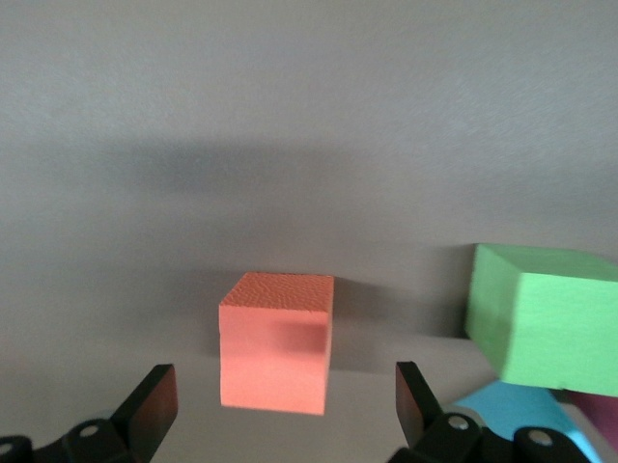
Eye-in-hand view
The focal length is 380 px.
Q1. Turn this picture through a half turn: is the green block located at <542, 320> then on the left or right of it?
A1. Left.

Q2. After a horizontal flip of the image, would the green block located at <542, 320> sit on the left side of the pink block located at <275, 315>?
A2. Yes.

